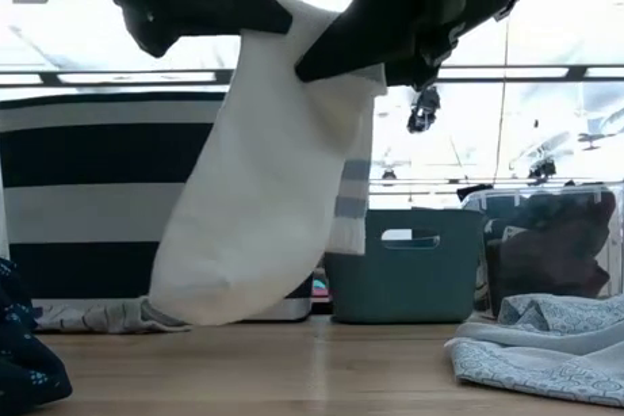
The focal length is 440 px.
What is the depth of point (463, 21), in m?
0.268
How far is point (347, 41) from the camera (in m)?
0.273
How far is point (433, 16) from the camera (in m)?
0.228
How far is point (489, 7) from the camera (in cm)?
27.6
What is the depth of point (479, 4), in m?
0.272
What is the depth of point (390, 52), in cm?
26.3
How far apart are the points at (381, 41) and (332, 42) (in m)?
0.032
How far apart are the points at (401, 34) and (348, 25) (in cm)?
3.7
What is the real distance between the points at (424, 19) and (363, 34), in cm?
5.3
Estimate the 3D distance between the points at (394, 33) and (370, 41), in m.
0.016
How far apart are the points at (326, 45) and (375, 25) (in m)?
0.032
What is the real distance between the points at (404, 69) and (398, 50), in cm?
6.6
